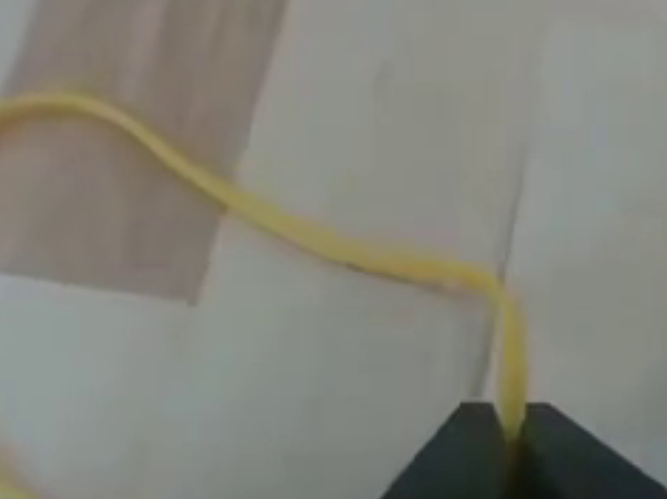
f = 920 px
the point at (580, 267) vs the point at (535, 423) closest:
The point at (535, 423)
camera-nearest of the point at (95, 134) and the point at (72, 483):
The point at (72, 483)
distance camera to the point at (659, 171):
13.0 cm
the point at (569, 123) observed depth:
13.7 cm
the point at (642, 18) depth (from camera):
14.2 cm
